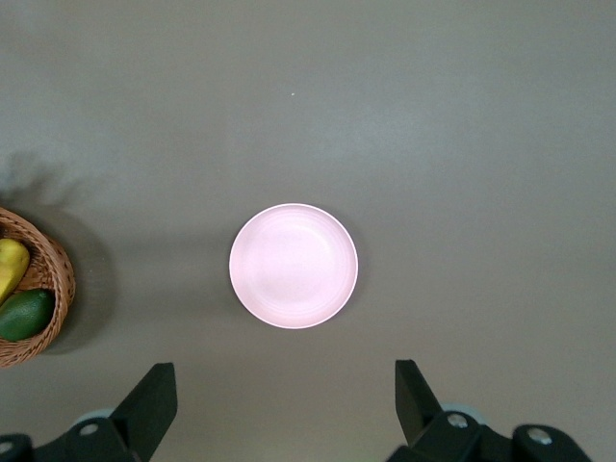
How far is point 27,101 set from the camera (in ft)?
1.83

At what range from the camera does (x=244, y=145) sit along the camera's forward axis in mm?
567

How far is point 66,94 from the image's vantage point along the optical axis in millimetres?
556

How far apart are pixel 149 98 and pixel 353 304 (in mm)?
448

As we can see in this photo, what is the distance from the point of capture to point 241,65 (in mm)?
551

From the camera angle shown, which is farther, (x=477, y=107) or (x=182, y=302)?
(x=182, y=302)

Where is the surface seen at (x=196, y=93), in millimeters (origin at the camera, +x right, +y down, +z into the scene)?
(-170, -208, 556)

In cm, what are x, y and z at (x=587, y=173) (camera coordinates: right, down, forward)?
(43.1, -9.1, 57.3)

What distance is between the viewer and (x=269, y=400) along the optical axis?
62.5cm

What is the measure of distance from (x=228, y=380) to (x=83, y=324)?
0.836 feet

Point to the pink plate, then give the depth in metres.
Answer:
(292, 266), 0.584 metres

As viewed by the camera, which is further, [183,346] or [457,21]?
[183,346]

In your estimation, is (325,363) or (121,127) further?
(325,363)

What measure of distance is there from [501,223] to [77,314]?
0.70 meters

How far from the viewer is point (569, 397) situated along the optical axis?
62.5cm

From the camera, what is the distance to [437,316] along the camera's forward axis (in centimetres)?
60.5

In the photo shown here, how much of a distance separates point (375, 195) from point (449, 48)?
0.24 metres

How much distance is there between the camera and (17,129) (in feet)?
1.84
